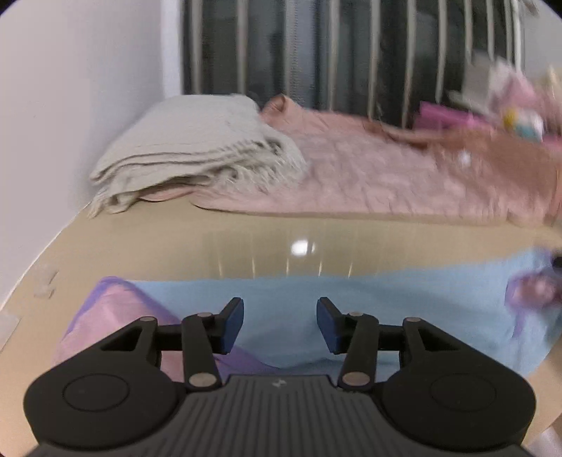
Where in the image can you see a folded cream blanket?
(190, 158)

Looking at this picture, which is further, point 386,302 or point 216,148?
point 216,148

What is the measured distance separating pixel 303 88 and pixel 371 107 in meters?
0.22

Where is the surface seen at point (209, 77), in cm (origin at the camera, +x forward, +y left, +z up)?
(69.8, 22.1, 51.0)

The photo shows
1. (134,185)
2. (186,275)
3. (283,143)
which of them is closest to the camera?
(186,275)

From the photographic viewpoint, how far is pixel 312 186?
0.36 metres

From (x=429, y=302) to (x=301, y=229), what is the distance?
15.6cm

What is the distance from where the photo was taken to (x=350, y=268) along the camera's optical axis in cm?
23.6

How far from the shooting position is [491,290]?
0.634 feet

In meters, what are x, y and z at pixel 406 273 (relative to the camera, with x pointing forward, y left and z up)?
(0.225, -0.118, -0.032)

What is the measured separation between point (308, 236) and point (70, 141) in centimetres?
39.4

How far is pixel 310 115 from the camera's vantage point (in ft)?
2.31

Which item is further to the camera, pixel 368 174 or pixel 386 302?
pixel 368 174

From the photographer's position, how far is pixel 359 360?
0.222 ft

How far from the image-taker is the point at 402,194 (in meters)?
0.36

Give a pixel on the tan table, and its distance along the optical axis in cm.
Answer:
(175,246), 26.6 cm

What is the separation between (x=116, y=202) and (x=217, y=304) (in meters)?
0.26

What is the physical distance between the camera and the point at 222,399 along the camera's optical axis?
5.2cm

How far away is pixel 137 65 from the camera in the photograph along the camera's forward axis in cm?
48.5
